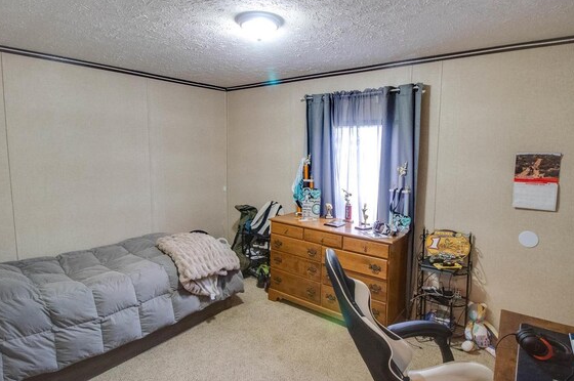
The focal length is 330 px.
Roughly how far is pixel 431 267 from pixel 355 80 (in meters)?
1.84

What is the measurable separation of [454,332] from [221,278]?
2016mm

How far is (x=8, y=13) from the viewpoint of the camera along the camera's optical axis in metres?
1.98

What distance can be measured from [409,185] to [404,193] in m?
0.07

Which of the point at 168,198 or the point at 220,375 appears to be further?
the point at 168,198

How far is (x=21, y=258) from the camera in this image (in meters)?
2.85

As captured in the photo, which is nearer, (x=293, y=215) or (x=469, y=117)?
(x=469, y=117)

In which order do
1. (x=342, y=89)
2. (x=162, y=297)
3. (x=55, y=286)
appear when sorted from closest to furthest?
(x=55, y=286)
(x=162, y=297)
(x=342, y=89)

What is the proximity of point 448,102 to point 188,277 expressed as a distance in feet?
8.35

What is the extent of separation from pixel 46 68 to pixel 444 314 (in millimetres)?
3990

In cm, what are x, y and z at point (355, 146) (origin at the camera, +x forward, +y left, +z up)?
(320, -67, 42)

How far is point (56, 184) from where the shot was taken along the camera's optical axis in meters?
3.00

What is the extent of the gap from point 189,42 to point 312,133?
58.8 inches

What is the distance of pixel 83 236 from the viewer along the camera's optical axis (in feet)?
10.5

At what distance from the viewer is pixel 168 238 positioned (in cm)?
303

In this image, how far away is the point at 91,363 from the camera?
2200mm

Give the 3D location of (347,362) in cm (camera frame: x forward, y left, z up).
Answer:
(239, -44, -125)

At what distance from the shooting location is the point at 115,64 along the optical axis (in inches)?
123

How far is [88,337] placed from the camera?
2075 millimetres

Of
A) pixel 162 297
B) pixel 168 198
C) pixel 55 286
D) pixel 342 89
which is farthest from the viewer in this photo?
pixel 168 198

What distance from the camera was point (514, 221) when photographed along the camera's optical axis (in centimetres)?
249

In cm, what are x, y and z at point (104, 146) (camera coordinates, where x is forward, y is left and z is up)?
(329, 182, 43)

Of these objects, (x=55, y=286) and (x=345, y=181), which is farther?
(x=345, y=181)
